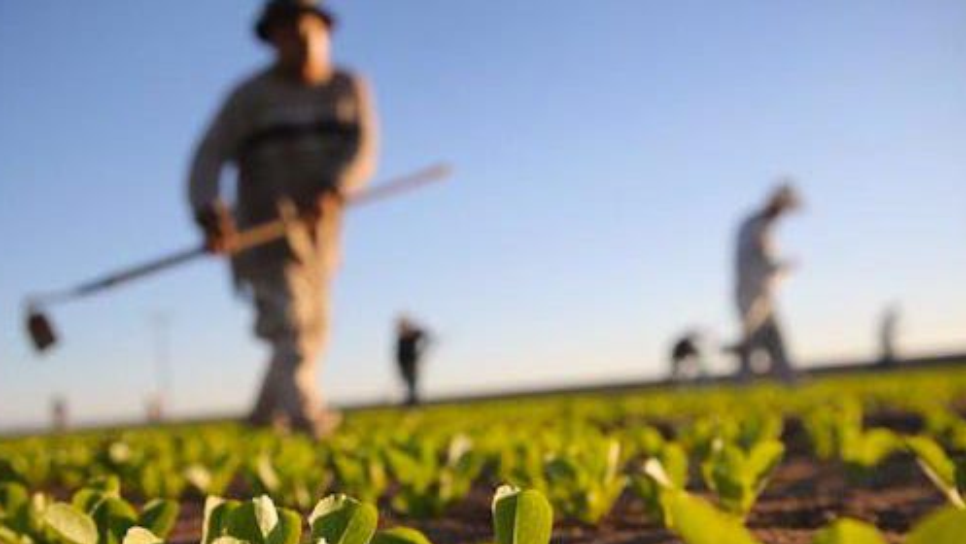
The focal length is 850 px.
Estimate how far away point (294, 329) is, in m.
3.425
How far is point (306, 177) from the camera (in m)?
3.485
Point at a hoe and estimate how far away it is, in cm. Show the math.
Position in the image: (189, 255)
Edge pixels: (26, 321), (449, 170)
Span in the image = √((449 − 26)² + (321 − 170)²) = 449 px
Actual span ≈ 171.6 cm
Depth = focal length × actual span / span in the image = 850 × 171.6 / 449 = 324.9 cm
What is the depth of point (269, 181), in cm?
351.6
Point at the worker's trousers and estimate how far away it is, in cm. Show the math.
Position in the image: (292, 340)
Edge pixels: (290, 426), (292, 261)
Span in the image = √((292 − 290)² + (426 − 261)²) = 165 px
Actual span ≈ 67.5 cm
Depth = focal length × actual span / span in the image = 850 × 67.5 / 165 = 347.7 cm
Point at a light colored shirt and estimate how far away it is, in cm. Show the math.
Position in the image: (288, 152)
Edge pixels: (195, 210), (370, 94)
Span in the image = √((370 − 195)² + (210 − 94)²) = 210 px
Actual span ≈ 86.2 cm
Depth = focal length × actual span / span in the image = 850 × 86.2 / 210 = 348.9 cm
